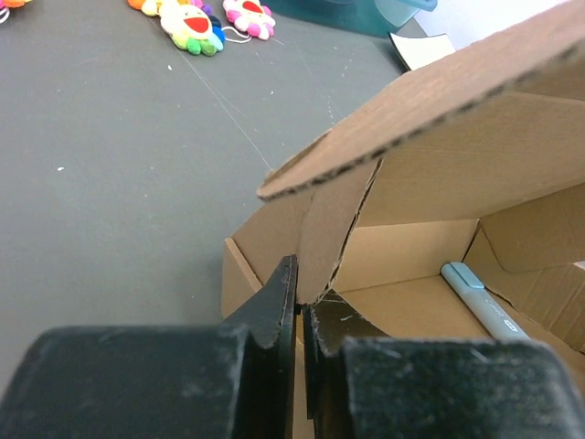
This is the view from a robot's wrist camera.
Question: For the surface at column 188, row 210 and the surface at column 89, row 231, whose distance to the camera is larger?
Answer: surface at column 188, row 210

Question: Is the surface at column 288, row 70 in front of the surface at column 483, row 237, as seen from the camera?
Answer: No

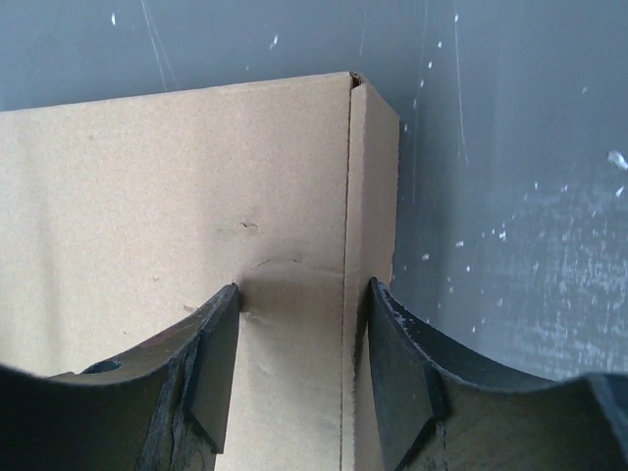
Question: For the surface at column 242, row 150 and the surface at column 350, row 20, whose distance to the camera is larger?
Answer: surface at column 350, row 20

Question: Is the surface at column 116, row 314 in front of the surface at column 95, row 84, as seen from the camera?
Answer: Yes

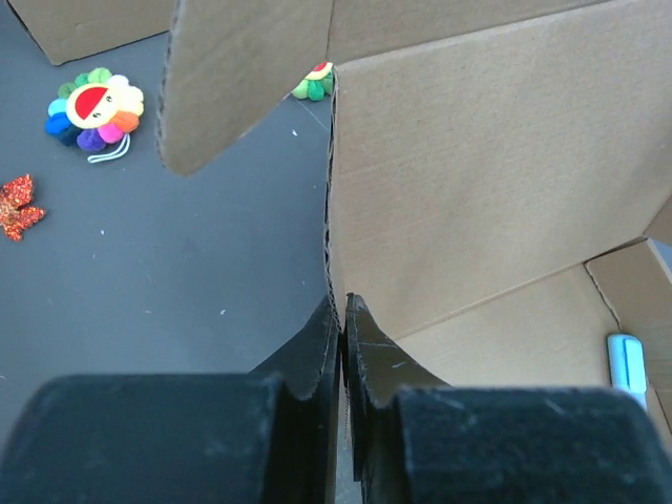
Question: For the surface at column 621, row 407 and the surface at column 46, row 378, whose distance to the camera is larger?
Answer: surface at column 46, row 378

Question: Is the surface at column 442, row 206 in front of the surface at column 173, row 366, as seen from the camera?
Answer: Yes

